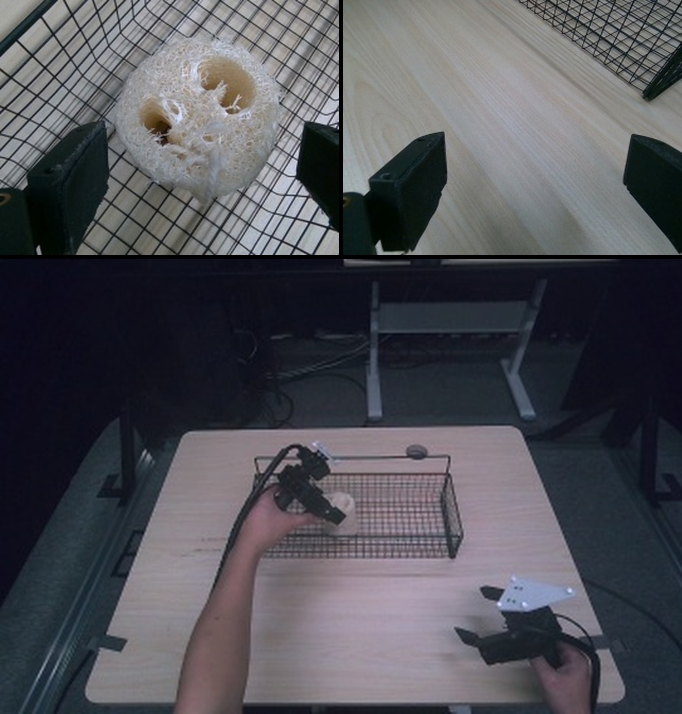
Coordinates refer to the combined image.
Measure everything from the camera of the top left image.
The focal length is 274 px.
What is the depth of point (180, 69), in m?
0.104
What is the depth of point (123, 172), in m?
0.170
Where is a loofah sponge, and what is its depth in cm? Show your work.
Pixel: (199, 115)
Endpoints: (128, 79), (271, 151)
Size in pixels = sqrt((271 - 128)^2 + (151 - 79)^2) = 160 px
Real size ≈ 5.8 cm
Depth = focal length * real size / size in pixels = 274 * 5.8 / 160 = 9.9 cm
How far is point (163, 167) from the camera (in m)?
0.089
